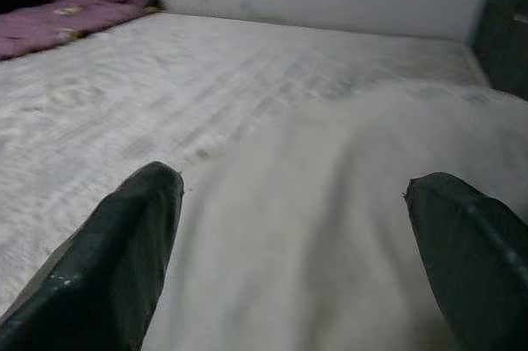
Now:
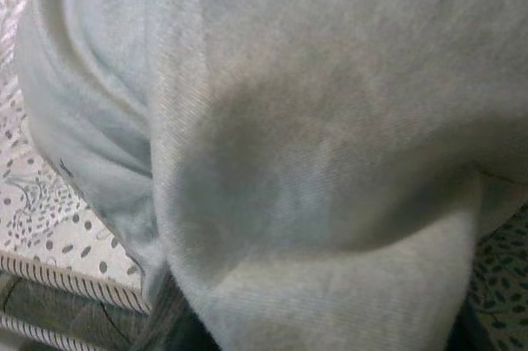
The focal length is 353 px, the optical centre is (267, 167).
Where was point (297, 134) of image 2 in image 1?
out of view
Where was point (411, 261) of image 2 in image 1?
out of view
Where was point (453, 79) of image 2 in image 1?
out of view
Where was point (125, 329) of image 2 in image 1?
out of view
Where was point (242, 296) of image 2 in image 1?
out of view
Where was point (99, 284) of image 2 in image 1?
out of view
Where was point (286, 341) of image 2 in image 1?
out of view
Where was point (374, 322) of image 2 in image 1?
out of view
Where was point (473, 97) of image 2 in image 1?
out of view
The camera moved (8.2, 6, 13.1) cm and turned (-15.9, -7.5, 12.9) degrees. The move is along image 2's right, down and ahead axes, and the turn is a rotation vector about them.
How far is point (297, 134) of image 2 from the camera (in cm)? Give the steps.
In image 1: out of view, so can't triangulate
Estimated depth ≈ 5.8 cm
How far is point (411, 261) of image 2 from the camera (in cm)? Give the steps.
In image 1: out of view, so can't triangulate
Estimated depth ≈ 5.8 cm
